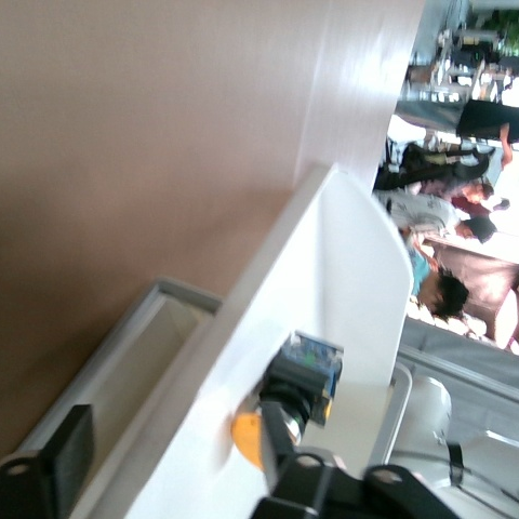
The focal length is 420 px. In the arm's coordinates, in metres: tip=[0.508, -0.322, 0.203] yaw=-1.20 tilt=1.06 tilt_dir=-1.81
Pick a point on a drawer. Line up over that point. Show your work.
Drawer: pixel (331, 271)
Spot straight below the gripper: (178, 422)
Offset right in the image ≈ 0.170 m
Offset up in the image ≈ -0.029 m (measured in the arm's xy plane; from this camera angle, the point appears above the landing spot)
Image right, in the arm's axes = (cos(yaw), sin(yaw)) = (cos(-1.20), sin(-1.20)) = (0.362, -0.932)
Image up, in the arm's axes = (-sin(yaw), cos(yaw)) = (0.932, 0.362)
Move = offset right * image right + offset up * image up = 0.170 * (0.362, -0.932) + (-0.029) * (0.932, 0.362) = (0.035, -0.169) m
New position = tip + move = (0.508, -0.322) + (0.035, -0.169) = (0.543, -0.491) m
Length of the move = sqrt(0.035^2 + (-0.169)^2) = 0.173 m
Lined up to begin with (within 0.02 m)? 0.173 >= 0.02, so no
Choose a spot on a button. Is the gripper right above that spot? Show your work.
Button: pixel (304, 383)
Spot straight below the gripper: (178, 422)
Offset right in the image ≈ 0.086 m
Offset up in the image ≈ -0.049 m (measured in the arm's xy plane; from this camera angle, the point appears above the landing spot)
Image right, in the arm's axes = (cos(yaw), sin(yaw)) = (cos(-1.20), sin(-1.20)) = (0.362, -0.932)
Image up, in the arm's axes = (-sin(yaw), cos(yaw)) = (0.932, 0.362)
Move = offset right * image right + offset up * image up = 0.086 * (0.362, -0.932) + (-0.049) * (0.932, 0.362) = (-0.015, -0.098) m
New position = tip + move = (0.508, -0.322) + (-0.015, -0.098) = (0.493, -0.420) m
Length of the move = sqrt((-0.015)^2 + (-0.098)^2) = 0.099 m
Lined up (within 0.02 m)? 0.099 >= 0.02, so no
